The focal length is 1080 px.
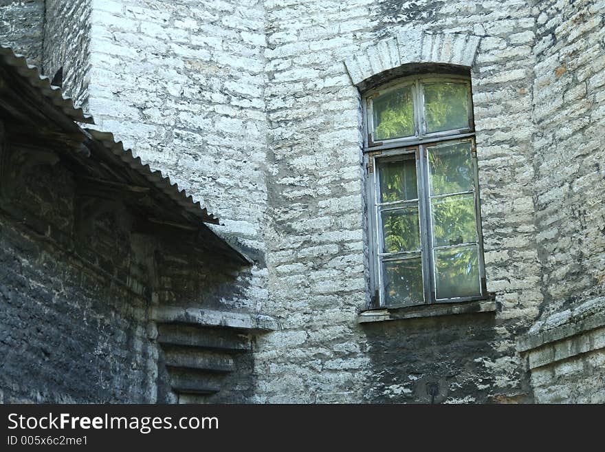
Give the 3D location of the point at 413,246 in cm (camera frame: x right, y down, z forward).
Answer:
(87, 16, 844)

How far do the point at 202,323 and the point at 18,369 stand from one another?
74.5 inches

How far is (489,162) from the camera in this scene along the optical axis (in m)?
8.21

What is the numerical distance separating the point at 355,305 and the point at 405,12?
8.11 ft

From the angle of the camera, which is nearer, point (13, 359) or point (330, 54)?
point (13, 359)

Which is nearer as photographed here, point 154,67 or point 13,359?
point 13,359

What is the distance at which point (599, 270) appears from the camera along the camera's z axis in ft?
24.3

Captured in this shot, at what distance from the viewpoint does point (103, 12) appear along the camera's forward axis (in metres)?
8.70

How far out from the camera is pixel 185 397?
26.5ft

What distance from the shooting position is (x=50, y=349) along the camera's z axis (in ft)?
22.3

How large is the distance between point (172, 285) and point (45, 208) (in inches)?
60.3

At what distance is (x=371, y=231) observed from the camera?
27.9 feet

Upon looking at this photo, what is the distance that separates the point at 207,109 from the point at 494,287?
2.69 meters

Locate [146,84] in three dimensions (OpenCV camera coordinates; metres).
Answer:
(-1.24, -1.12, 8.55)

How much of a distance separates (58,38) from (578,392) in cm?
533

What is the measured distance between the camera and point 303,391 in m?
8.05

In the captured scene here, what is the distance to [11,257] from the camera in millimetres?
6512

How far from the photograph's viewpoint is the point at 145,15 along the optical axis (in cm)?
880

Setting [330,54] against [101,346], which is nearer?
[101,346]

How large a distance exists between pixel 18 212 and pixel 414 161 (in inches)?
133

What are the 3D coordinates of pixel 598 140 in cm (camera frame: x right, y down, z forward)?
(210, -61, 767)
